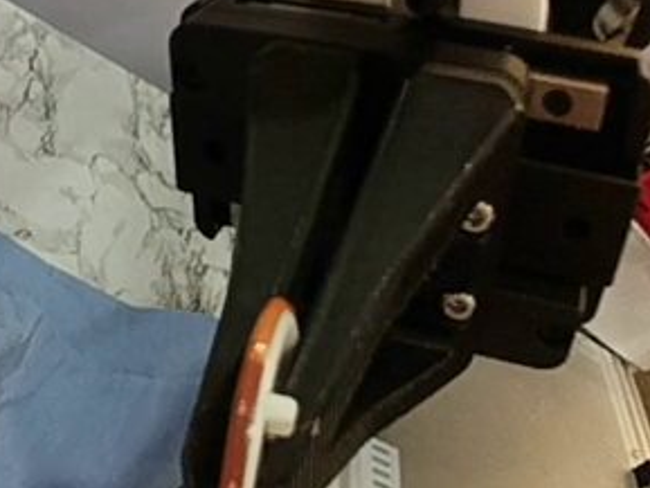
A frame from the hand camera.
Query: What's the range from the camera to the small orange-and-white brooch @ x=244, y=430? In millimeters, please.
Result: 91 millimeters
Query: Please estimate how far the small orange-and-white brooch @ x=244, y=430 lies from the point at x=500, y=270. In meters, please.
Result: 0.085 meters
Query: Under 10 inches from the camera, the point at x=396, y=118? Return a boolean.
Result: true
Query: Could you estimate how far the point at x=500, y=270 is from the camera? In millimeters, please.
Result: 160 millimeters
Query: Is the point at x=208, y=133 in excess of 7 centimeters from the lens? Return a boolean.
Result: true
